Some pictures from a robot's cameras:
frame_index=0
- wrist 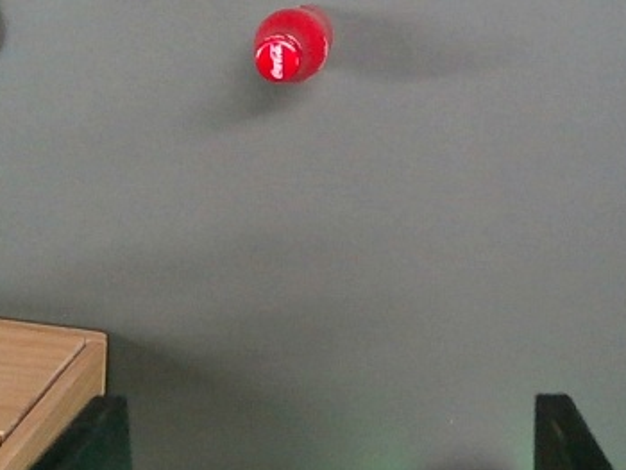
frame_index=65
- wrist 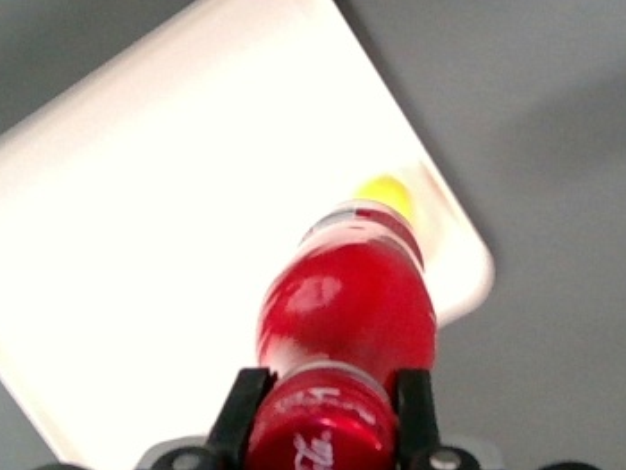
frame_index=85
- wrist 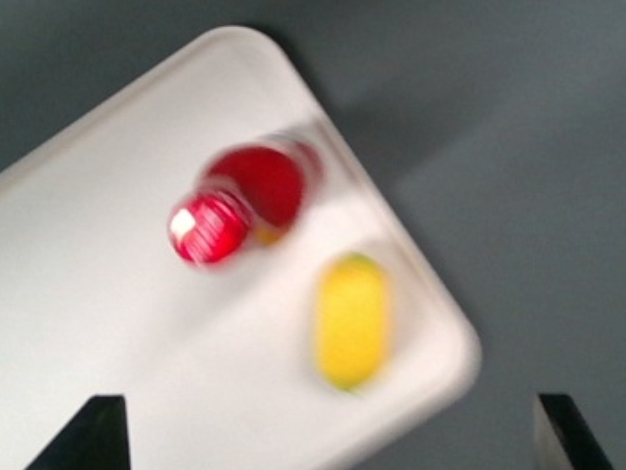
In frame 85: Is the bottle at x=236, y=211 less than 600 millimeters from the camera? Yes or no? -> yes
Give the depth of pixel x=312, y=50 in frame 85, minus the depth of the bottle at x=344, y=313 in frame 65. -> 254 millimeters
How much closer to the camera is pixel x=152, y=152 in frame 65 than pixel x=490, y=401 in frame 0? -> 215 millimeters
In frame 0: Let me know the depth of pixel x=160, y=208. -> 632 millimeters
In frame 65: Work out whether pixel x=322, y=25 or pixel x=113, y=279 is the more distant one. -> pixel x=113, y=279
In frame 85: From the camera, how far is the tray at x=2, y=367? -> 465 millimeters
